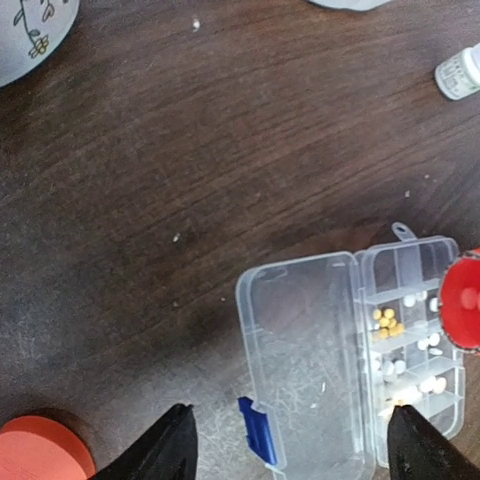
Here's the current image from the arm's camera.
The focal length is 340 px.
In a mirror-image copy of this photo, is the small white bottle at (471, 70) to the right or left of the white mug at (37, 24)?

Left.

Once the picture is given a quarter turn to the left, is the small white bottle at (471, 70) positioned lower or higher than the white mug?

Higher.

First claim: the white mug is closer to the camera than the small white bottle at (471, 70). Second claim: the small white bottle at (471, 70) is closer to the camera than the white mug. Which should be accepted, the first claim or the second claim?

The first claim.

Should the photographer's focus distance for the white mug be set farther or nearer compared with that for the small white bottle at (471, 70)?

Nearer.

